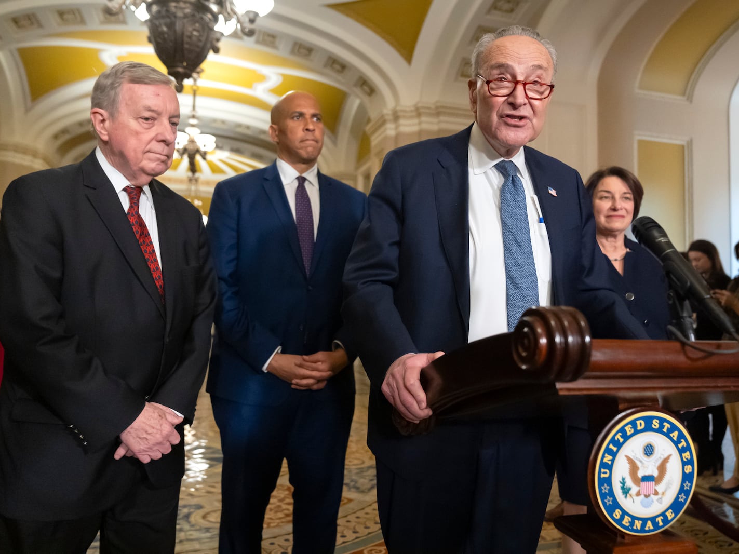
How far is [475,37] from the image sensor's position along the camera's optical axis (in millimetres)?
7623

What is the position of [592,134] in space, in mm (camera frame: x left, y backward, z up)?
(-2288, -6631, 1468)

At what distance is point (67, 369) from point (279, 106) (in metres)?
1.31

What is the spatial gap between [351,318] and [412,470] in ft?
1.10

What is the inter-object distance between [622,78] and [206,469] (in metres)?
5.72

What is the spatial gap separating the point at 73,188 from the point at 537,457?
1.23 metres

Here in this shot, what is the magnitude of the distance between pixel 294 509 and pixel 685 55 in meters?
6.61

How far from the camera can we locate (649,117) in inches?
272

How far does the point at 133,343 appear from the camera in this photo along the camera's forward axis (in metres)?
1.54

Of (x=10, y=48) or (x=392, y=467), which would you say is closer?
(x=392, y=467)

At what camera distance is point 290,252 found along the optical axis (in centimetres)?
221

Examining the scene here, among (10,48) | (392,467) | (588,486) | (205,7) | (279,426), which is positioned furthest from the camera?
(10,48)

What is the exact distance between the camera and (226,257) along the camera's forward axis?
86.0 inches

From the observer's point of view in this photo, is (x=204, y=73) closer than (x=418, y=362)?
No

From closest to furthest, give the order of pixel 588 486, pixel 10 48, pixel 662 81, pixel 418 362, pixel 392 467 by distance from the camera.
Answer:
pixel 588 486 < pixel 418 362 < pixel 392 467 < pixel 662 81 < pixel 10 48

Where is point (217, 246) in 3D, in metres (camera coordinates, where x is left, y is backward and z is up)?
(0.52, -2.19, 0.11)

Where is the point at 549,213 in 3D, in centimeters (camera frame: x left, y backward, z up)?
(-40, -144, 14)

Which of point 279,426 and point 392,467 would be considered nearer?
point 392,467

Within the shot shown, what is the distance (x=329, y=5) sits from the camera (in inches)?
316

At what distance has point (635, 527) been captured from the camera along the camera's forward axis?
91 cm

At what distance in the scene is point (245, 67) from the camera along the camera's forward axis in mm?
10346

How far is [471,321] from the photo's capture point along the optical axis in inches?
53.3

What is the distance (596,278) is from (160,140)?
1.09 metres
